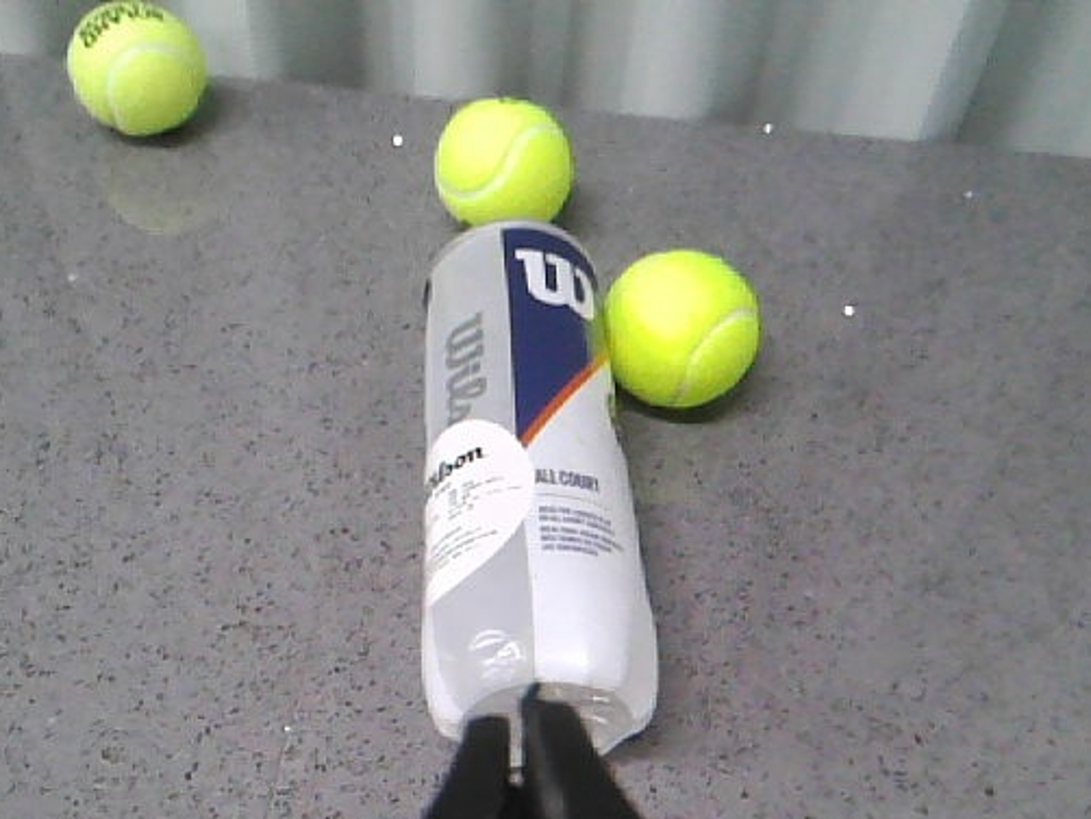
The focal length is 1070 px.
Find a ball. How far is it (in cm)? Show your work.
Pixel: (135, 64)
Edges: (68, 69), (205, 69)
Size in pixels = 205 - 68 = 137 px
Actual size ≈ 6.7 cm
Depth = focal length * actual size / size in pixels = 1070 * 6.7 / 137 = 52.3 cm
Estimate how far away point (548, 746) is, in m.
0.105
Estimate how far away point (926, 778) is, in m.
0.359
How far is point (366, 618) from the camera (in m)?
0.387
